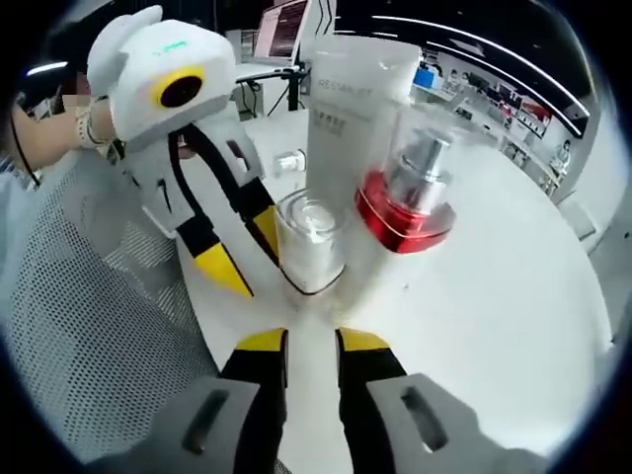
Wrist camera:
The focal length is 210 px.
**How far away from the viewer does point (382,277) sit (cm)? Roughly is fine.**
9 cm

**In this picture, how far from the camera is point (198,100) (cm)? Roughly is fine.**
8 cm

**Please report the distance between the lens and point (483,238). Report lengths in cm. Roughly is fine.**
24 cm

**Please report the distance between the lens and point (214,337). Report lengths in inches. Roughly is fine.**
6 in

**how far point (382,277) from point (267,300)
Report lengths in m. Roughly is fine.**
0.12 m

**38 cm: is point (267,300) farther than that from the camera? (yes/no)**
no

